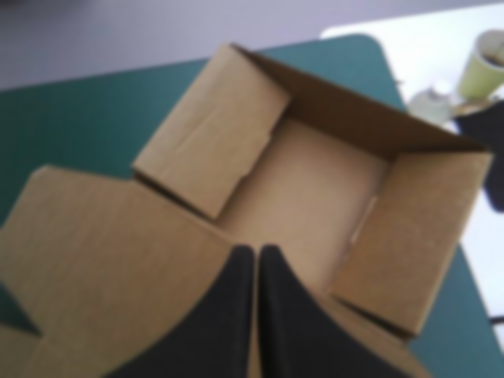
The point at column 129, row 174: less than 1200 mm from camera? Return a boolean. true
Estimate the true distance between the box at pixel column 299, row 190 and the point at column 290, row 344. approx. 380 mm
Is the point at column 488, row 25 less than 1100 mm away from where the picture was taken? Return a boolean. true
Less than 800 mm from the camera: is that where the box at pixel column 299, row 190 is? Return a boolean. true
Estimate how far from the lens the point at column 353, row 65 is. approx. 534 mm
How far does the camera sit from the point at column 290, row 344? approx. 69 mm
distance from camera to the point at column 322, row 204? approx. 437 mm
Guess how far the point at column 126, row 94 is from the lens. approx. 549 mm
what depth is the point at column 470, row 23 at approx. 622 mm
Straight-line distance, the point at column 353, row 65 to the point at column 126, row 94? approx. 317 mm
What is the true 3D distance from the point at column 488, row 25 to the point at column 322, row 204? approx. 435 mm
